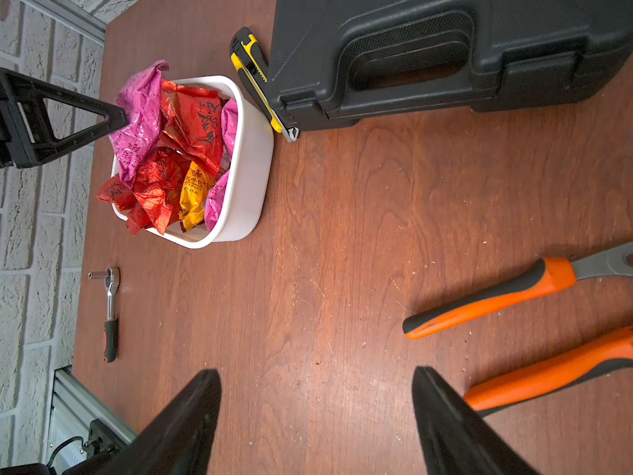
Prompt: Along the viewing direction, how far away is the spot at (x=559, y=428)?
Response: 0.169 meters or so.

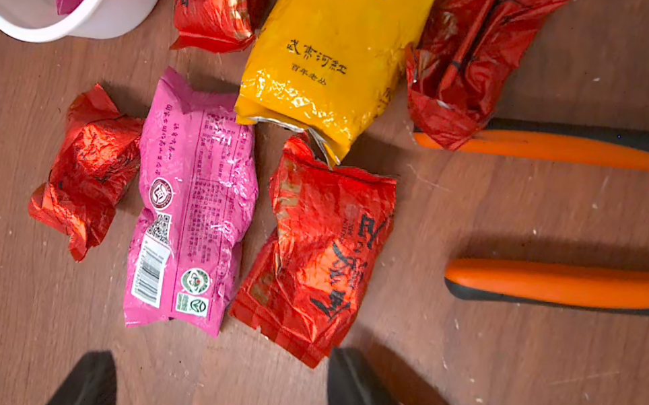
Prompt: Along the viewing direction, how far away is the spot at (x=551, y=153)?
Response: 0.194 meters or so.

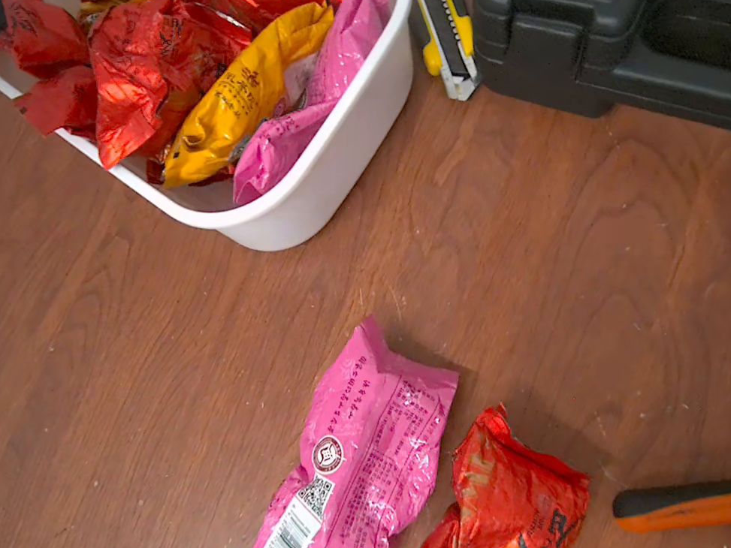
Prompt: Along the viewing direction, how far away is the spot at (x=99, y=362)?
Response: 0.305 meters or so.

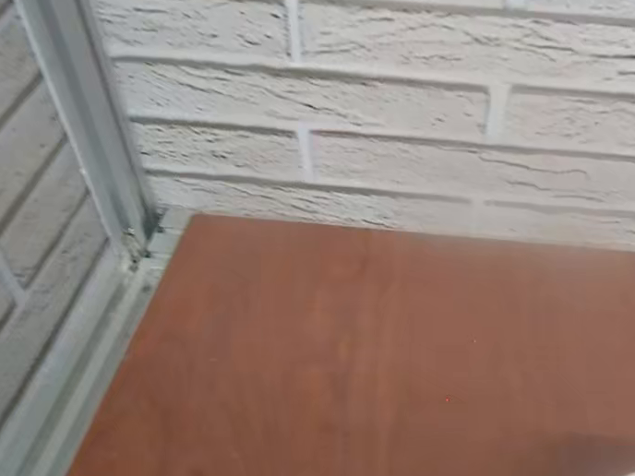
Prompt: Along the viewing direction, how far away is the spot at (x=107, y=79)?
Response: 0.492 meters or so.

